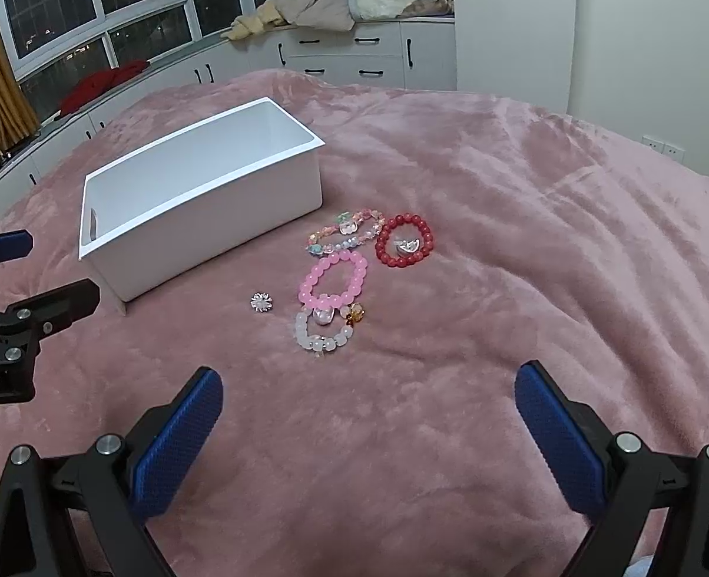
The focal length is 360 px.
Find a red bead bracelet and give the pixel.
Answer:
[388,256]

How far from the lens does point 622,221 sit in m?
0.32

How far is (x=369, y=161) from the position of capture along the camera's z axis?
18.63 inches

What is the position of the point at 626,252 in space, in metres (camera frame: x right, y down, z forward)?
(0.280, -0.032, 0.295)

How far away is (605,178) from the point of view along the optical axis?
1.211 ft

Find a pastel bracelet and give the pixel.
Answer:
(338, 227)

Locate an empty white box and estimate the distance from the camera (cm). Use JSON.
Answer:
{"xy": [135, 277], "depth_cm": 35.5}

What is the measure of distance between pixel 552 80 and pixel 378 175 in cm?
85.0

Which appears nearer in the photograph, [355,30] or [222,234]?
[222,234]

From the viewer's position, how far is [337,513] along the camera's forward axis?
209mm

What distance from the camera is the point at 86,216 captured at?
0.34 metres

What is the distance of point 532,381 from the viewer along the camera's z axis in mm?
96

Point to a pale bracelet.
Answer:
(305, 336)

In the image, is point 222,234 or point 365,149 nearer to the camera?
point 222,234

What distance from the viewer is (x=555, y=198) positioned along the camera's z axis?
1.171ft

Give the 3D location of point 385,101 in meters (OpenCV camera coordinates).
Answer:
(0.057, -0.355, 0.623)

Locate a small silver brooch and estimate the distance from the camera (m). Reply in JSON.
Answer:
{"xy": [261, 302], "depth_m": 0.347}

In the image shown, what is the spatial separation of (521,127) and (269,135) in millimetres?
382

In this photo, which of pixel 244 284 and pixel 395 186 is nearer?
pixel 244 284

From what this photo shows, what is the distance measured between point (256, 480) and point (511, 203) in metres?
0.35

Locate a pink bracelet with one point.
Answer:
(355, 277)

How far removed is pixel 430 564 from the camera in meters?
0.17

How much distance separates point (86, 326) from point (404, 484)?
1.284 feet
